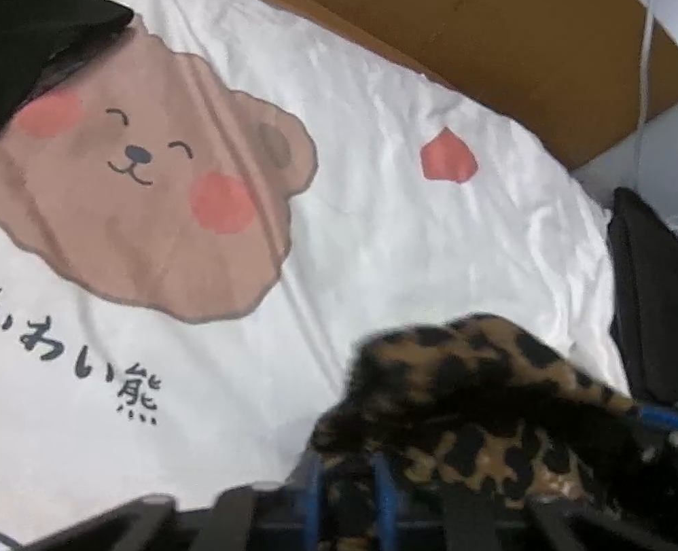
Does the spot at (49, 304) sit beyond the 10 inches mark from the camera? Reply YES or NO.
NO

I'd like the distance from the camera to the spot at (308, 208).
11.9 inches

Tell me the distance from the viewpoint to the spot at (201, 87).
11.7 inches

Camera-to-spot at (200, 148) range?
10.9 inches

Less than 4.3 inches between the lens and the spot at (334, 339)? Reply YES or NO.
NO

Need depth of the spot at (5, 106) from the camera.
8.4 inches

